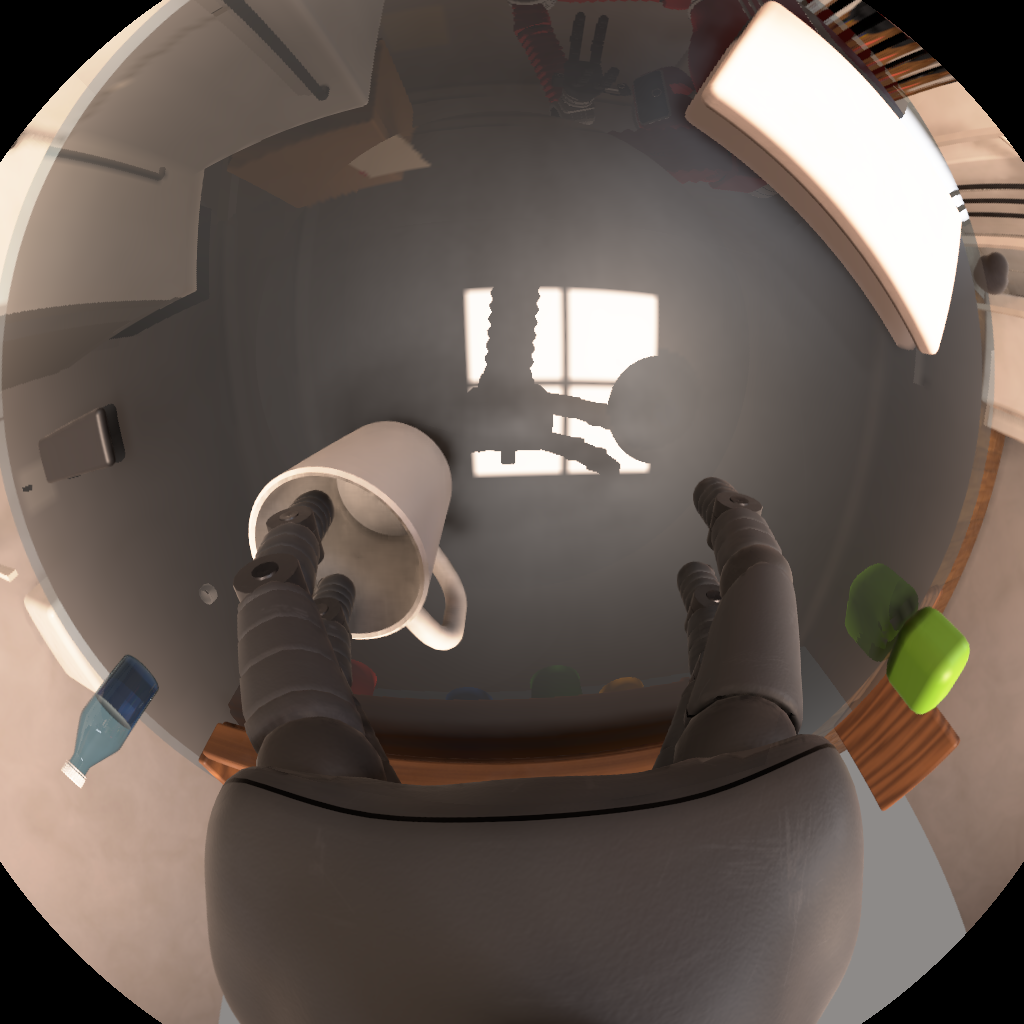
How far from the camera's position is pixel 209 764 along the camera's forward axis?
25.2cm

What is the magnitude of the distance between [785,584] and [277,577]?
10.9cm

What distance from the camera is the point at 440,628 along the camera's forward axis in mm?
152

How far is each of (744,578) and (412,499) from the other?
10.2 cm

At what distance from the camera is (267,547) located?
8.4 cm

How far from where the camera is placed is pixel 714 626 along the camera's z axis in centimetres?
6.2

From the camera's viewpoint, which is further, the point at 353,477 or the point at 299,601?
the point at 353,477

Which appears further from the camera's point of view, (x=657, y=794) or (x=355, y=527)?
(x=355, y=527)

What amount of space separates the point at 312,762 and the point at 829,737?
4098 mm

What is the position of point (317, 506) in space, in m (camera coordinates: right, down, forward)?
(-0.066, -0.002, 0.114)

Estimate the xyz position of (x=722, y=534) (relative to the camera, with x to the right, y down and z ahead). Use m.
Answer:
(0.058, 0.006, 0.092)

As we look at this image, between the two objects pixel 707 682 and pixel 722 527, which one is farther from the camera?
pixel 722 527

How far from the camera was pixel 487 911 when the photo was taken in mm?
16

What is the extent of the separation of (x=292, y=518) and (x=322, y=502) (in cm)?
2.0

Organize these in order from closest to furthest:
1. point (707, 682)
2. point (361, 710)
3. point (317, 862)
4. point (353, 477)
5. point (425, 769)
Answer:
point (317, 862) < point (707, 682) < point (361, 710) < point (353, 477) < point (425, 769)

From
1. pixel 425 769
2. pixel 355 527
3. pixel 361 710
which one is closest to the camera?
pixel 361 710

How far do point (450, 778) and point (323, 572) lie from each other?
0.829 ft

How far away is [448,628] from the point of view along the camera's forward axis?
6.25 inches

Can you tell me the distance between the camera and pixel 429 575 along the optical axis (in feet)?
0.405

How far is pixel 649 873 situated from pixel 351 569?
175 mm

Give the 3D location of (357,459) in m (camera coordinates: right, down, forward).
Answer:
(-0.052, -0.018, 0.118)

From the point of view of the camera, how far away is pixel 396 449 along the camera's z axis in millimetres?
143

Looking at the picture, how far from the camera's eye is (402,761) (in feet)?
0.966
